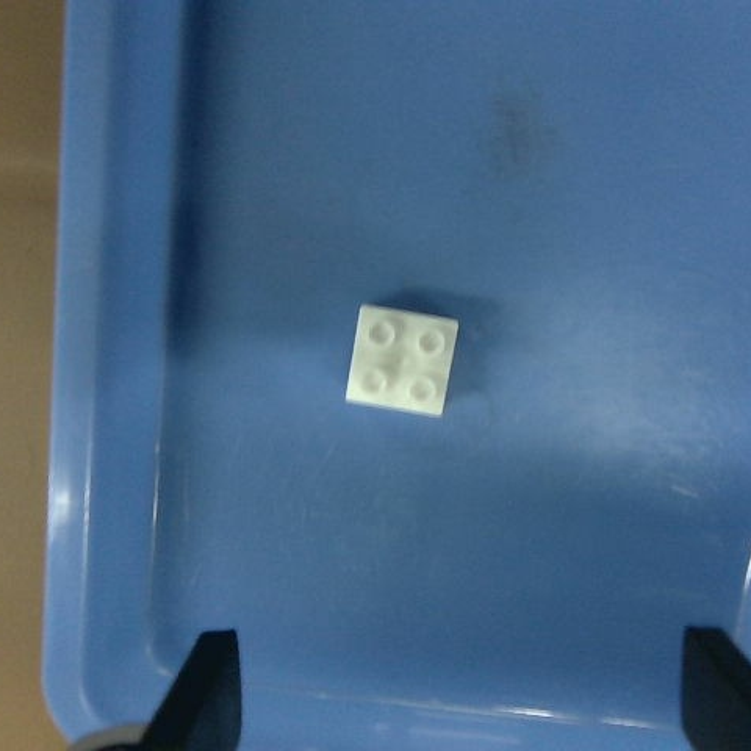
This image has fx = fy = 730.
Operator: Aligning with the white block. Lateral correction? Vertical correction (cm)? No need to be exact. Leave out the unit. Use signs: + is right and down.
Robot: [-2, -6]
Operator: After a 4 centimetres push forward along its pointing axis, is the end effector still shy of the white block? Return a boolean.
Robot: True
